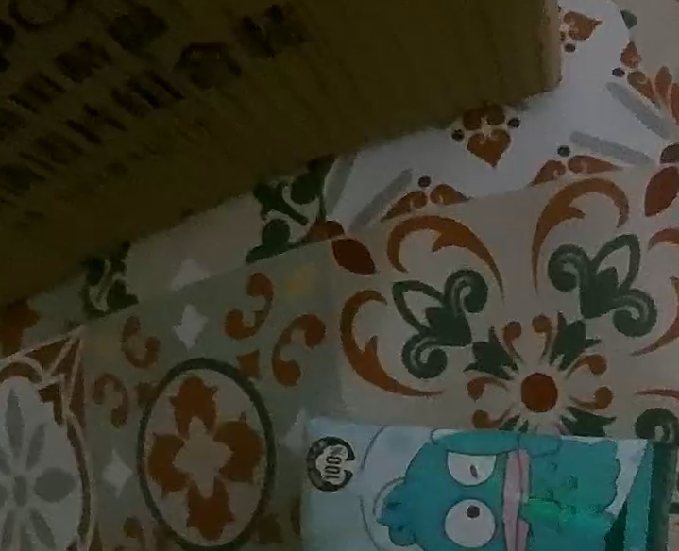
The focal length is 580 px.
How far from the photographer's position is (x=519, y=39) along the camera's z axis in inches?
4.59

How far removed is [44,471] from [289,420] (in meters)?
0.104

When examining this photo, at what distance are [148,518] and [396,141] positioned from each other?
12.7 cm

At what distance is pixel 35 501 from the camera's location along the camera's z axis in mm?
179

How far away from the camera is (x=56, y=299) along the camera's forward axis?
0.198 metres

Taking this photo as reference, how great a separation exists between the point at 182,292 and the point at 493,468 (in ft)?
0.360

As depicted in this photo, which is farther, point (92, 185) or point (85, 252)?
point (85, 252)

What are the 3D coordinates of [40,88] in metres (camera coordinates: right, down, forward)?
(-0.064, -0.042, 0.107)

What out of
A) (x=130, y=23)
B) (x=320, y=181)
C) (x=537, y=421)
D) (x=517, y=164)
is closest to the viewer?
(x=130, y=23)

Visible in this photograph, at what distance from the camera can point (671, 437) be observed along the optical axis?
0.350 ft

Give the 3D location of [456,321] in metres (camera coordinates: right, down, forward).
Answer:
(0.027, 0.011, 0.134)

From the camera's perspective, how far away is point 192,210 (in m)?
0.173

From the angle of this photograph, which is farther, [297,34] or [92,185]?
[92,185]

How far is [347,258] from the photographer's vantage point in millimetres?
151

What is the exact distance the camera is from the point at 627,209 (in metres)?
0.126

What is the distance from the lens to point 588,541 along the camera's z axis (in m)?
0.085

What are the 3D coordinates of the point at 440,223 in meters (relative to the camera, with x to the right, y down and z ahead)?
(0.025, -0.013, 0.143)

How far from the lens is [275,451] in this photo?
0.472 ft

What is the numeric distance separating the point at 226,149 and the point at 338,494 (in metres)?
0.088

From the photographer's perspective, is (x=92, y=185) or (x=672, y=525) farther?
(x=92, y=185)

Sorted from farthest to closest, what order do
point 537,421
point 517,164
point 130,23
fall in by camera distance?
point 517,164 → point 537,421 → point 130,23

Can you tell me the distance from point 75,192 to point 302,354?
7.7 centimetres

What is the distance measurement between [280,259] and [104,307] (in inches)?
2.70
